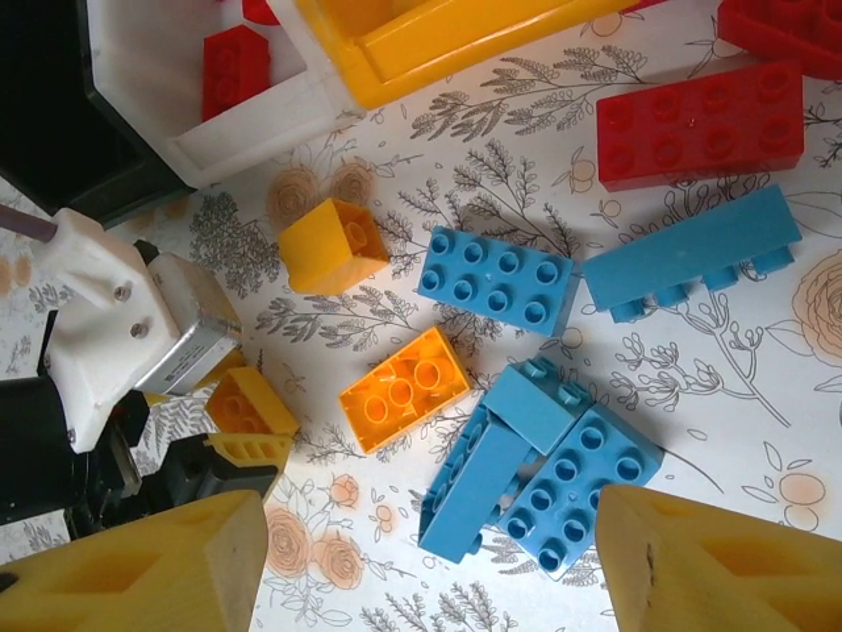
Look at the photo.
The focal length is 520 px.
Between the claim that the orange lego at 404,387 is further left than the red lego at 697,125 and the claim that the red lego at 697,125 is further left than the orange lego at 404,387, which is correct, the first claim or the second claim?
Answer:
the first claim
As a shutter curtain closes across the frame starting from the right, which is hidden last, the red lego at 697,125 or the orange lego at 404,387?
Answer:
the orange lego
